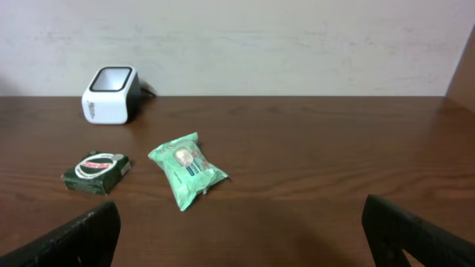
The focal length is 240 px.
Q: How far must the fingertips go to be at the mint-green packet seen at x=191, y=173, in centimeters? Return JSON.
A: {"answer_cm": 22.8}
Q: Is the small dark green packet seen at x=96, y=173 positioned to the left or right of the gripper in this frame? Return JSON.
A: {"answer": "left"}
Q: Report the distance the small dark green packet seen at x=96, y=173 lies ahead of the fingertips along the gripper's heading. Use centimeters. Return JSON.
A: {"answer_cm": 19.6}
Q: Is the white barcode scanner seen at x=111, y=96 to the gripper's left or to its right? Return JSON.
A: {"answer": "left"}
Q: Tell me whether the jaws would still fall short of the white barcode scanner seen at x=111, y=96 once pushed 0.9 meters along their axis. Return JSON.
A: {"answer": false}
